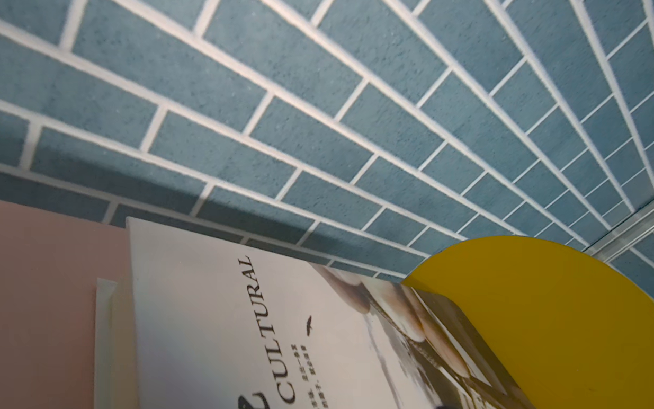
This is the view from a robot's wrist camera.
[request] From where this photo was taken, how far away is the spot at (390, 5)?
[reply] Roughly 26 cm.
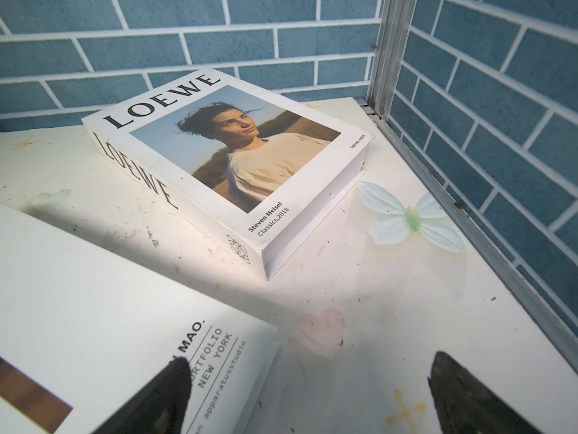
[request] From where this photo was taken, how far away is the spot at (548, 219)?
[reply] Roughly 21 cm.
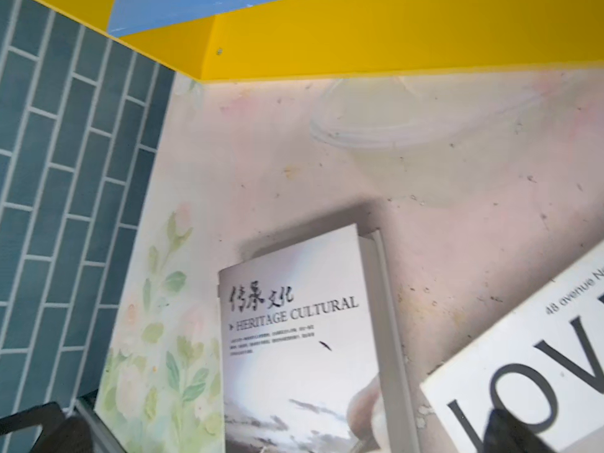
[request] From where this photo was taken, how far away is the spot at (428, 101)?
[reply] Roughly 35 cm.
